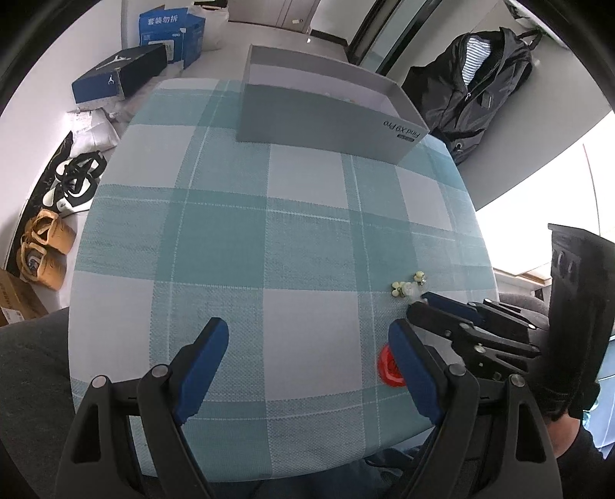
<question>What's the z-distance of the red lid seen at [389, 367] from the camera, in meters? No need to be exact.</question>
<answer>0.16 m.</answer>
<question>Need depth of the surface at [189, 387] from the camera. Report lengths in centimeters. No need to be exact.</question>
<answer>That's 6 cm.</answer>
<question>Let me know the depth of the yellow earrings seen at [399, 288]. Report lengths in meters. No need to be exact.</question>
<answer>Depth: 0.19 m.</answer>
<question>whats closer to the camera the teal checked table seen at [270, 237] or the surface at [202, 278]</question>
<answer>The nearer one is the surface at [202, 278].</answer>
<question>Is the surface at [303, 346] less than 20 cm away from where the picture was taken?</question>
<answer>Yes</answer>
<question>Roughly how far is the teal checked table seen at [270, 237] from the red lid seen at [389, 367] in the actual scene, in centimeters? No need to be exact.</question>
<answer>That's roughly 13 cm.</answer>
